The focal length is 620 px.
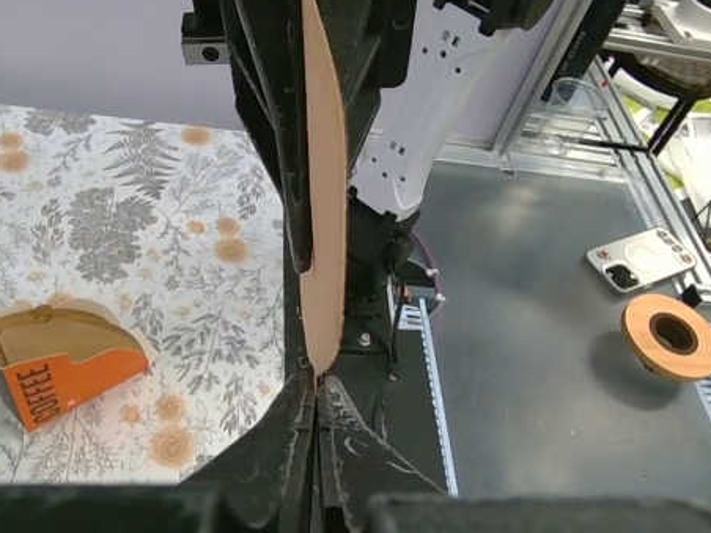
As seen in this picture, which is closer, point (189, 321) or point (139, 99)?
point (189, 321)

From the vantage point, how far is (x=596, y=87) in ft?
3.89

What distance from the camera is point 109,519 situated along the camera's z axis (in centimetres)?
3.1

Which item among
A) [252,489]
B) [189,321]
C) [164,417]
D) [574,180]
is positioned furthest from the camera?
[574,180]

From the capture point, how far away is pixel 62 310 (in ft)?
1.71

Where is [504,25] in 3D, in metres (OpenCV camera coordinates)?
(0.115, -0.186, 0.496)

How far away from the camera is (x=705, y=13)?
1315 mm

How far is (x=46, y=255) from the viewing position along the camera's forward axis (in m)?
0.68

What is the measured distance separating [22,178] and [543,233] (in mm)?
697

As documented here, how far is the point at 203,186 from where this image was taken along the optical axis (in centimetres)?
80.6

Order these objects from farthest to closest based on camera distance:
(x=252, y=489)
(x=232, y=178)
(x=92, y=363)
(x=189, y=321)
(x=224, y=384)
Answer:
(x=232, y=178), (x=189, y=321), (x=224, y=384), (x=92, y=363), (x=252, y=489)

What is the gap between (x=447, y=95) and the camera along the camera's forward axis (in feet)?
1.76

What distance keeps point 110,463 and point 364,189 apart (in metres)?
0.35

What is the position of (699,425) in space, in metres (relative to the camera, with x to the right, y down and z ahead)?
(0.403, 0.187, 0.725)

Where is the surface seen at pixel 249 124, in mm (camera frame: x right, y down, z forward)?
(-36, -48, 210)

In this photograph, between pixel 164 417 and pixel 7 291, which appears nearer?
pixel 164 417

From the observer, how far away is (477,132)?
0.98 metres

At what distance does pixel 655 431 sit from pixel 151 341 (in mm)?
574

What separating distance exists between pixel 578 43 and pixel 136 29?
64.2cm

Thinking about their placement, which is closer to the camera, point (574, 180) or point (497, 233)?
point (497, 233)

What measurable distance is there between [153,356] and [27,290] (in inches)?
6.35

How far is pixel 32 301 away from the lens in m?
0.64

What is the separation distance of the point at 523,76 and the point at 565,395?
0.47m
